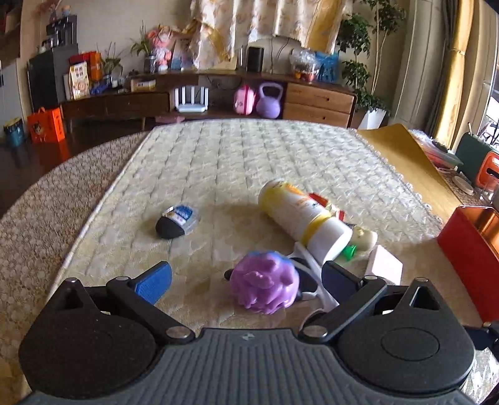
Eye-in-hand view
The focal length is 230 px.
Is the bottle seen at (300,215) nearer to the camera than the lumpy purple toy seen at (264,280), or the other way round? The lumpy purple toy.
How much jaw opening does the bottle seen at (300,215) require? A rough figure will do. 45 mm.
